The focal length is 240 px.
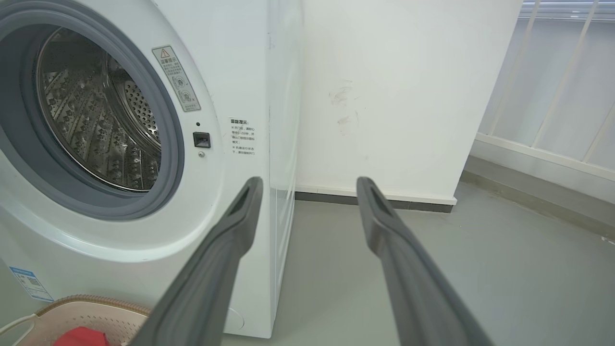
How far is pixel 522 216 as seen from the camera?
1038mm

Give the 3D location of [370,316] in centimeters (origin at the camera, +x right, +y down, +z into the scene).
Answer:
(16.6, 37.8, 60.7)

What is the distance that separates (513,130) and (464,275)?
1.02 m

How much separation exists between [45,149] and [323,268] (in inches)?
28.64

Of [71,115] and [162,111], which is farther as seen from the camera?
[71,115]

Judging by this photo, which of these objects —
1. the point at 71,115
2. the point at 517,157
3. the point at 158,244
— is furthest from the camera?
the point at 517,157

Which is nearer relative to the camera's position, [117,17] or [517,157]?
[117,17]

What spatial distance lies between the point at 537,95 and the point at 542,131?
192 millimetres

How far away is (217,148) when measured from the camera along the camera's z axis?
1.106 feet

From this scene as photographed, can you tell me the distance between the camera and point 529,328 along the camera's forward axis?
57.7 cm

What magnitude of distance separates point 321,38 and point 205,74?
652 millimetres

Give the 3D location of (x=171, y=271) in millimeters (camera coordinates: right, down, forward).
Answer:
(-252, 188, 437)

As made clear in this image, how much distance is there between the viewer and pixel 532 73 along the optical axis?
1.17 meters

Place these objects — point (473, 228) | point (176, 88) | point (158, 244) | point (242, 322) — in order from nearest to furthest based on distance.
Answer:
1. point (176, 88)
2. point (158, 244)
3. point (242, 322)
4. point (473, 228)

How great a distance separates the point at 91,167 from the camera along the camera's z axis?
0.50 metres

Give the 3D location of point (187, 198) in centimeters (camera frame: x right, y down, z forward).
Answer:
(-19.5, 4.5, 38.6)

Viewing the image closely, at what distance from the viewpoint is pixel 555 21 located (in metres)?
1.04

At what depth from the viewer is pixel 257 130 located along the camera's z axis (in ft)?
1.00

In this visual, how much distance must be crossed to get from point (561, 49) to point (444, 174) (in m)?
0.89

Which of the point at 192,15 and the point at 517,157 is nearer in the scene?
the point at 192,15

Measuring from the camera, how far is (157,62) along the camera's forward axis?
29.3 centimetres

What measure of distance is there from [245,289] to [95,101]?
0.67 metres

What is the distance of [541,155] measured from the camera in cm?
121.3
